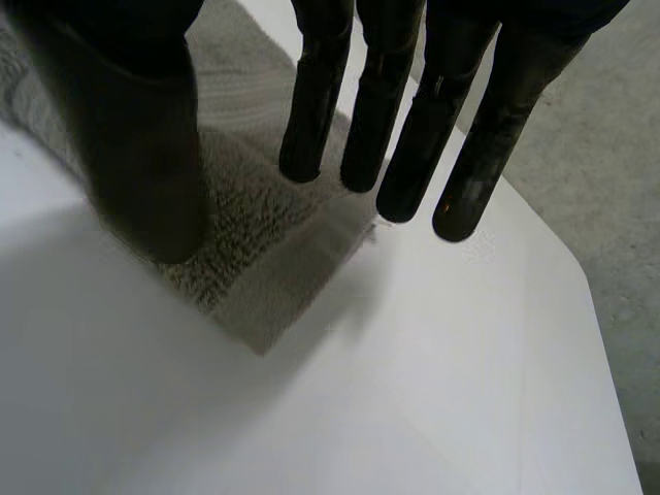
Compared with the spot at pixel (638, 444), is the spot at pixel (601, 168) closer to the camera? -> Yes
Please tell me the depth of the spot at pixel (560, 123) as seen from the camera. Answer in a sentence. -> The camera is 56.5 cm from the spot at pixel (560, 123).
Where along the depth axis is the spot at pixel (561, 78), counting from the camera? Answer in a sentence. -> The depth is 54.7 cm.
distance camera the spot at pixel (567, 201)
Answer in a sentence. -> That's 59.7 cm.
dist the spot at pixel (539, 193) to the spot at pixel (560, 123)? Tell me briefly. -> About 10.3 cm, straight-line.
